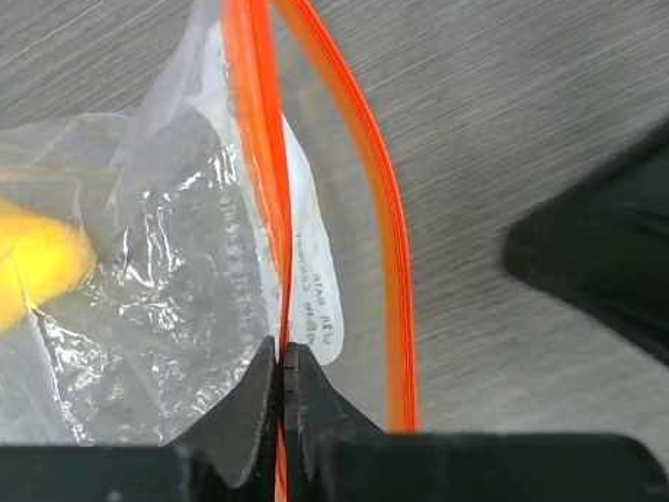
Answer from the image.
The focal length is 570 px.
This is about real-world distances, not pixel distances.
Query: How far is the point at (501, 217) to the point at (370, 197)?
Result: about 5.8 centimetres
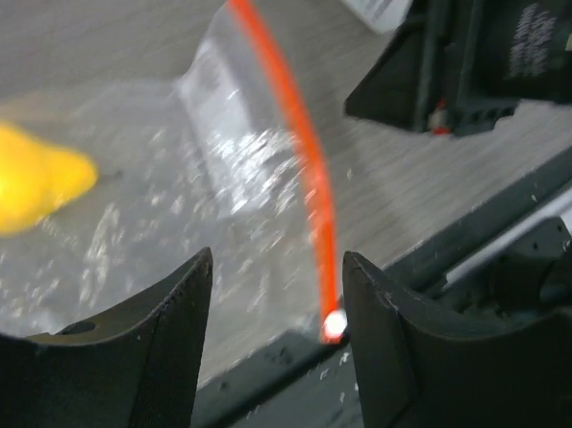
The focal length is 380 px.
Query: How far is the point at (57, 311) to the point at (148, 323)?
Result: about 26.3 centimetres
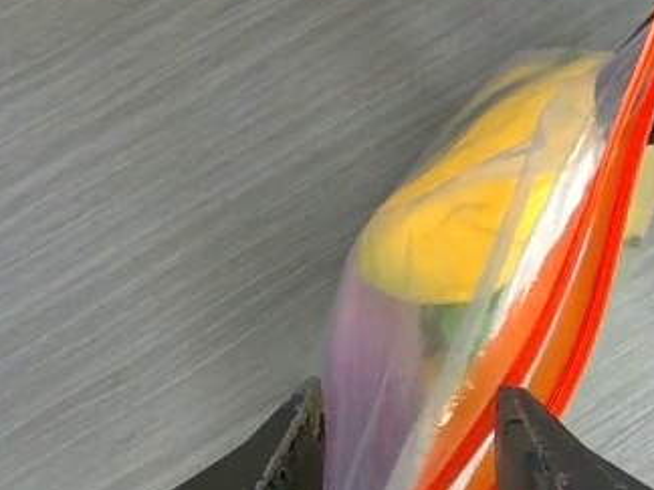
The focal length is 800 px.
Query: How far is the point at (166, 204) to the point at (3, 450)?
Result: about 14.1 centimetres
